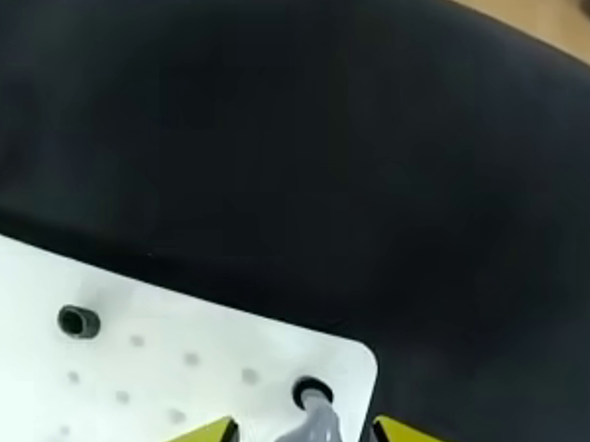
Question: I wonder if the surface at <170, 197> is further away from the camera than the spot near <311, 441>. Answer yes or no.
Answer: yes

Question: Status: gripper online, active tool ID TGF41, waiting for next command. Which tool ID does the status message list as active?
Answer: TGF41

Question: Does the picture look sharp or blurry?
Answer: Blurry

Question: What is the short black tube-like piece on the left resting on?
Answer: It is on the white board with rounded corners.

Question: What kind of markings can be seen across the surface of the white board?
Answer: Faint grey dots

